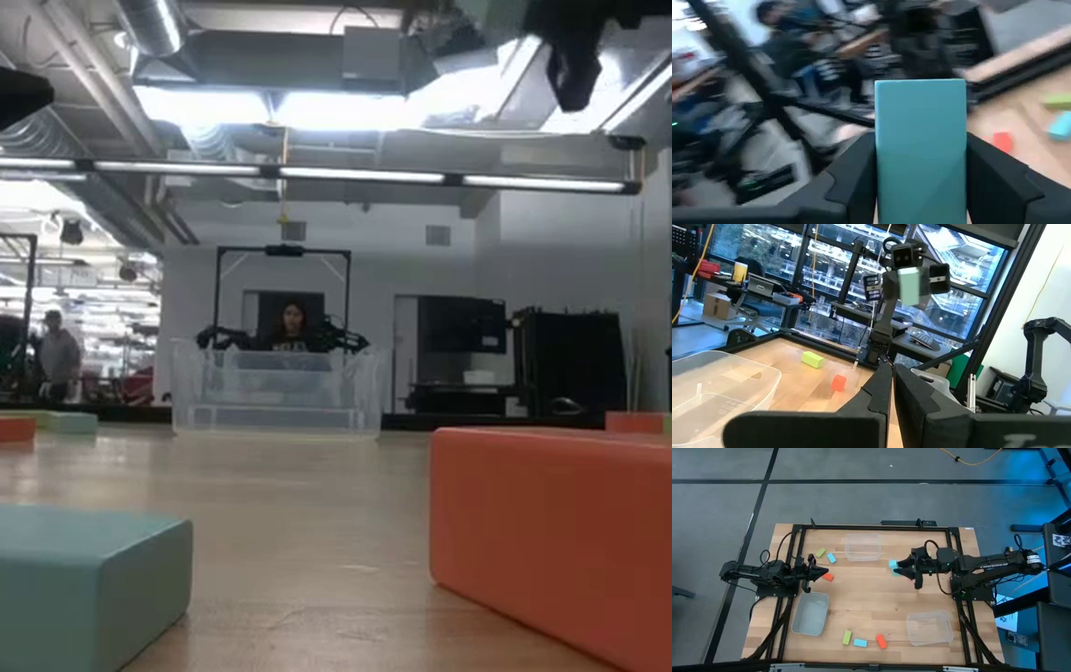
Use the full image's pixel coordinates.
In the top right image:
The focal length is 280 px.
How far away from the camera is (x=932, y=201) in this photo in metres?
0.087

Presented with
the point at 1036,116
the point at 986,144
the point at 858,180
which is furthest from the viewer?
the point at 1036,116

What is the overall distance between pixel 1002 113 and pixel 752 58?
0.547m

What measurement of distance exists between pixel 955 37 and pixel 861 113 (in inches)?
12.67

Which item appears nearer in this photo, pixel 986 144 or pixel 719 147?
pixel 986 144

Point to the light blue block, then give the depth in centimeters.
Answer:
(921, 150), 8.7 centimeters

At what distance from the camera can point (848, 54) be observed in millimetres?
1928

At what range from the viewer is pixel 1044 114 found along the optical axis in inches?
19.89

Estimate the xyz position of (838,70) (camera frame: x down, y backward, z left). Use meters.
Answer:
(-0.303, -2.039, 0.233)

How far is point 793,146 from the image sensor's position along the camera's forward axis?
2.324 feet

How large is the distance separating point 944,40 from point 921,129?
1.273 ft

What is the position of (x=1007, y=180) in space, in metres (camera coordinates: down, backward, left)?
(0.017, -0.067, -0.033)

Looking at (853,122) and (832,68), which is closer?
(853,122)

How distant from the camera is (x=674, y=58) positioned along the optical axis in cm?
397.7

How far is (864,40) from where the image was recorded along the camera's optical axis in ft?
6.178

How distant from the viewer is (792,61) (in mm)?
2136

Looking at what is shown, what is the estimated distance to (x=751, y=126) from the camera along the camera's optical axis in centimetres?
86.3
